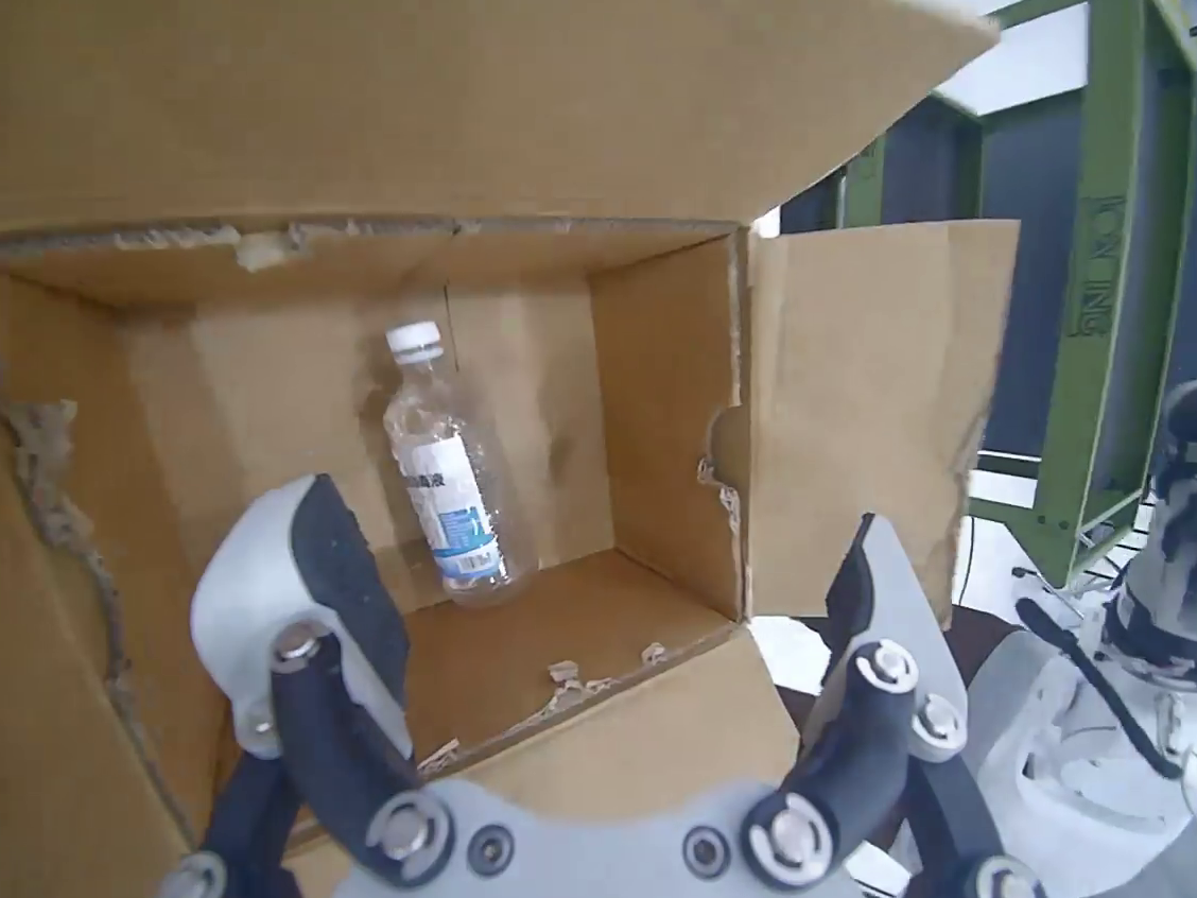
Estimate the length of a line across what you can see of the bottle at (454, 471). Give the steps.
Real size ≈ 18.3 cm
Opposite edges: (399, 326), (502, 598)
Size in the image = √((502 - 399)² + (598 - 326)²) = 291 px
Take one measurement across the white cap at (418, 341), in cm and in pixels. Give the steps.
Real size ≈ 2.9 cm
Opposite edges: (390, 347), (440, 337)
Size in the image = √((440 - 390)² + (347 - 337)²) = 51 px
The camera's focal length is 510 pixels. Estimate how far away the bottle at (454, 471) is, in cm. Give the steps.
Depth = focal length × real size / size in the image = 510 × 18.3 / 291 = 32.1 cm
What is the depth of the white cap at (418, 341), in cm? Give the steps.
Depth = focal length × real size / size in the image = 510 × 2.9 / 51 = 29.0 cm
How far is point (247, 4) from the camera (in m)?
0.086
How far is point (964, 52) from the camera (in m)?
0.147
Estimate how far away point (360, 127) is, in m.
0.127
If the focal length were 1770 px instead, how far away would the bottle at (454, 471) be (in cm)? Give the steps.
Depth = focal length × real size / size in the image = 1770 × 18.3 / 291 = 111.3 cm
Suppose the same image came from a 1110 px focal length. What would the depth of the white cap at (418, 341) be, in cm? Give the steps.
Depth = focal length × real size / size in the image = 1110 × 2.9 / 51 = 63.1 cm
